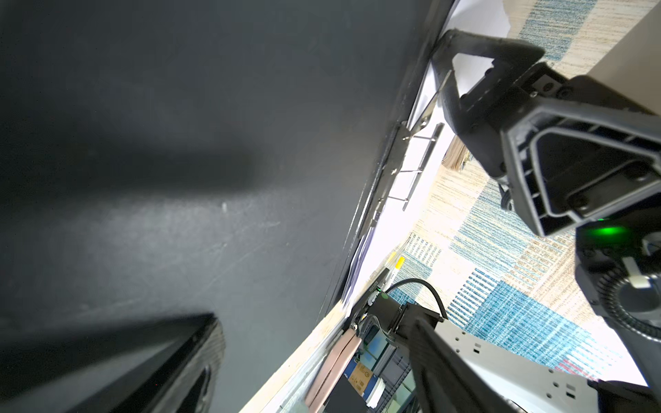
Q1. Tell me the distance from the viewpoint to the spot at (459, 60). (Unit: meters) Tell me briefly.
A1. The spot at (459, 60) appears at a camera distance of 0.166 meters.

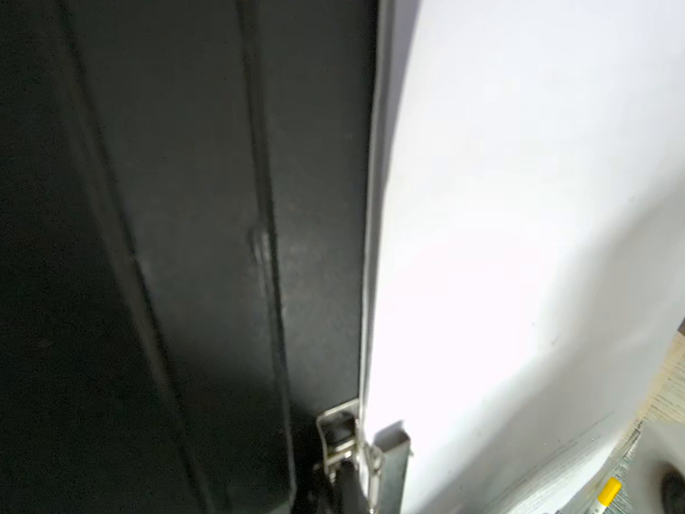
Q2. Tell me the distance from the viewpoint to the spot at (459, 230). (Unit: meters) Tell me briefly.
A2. The spot at (459, 230) appears at a camera distance of 0.073 meters.

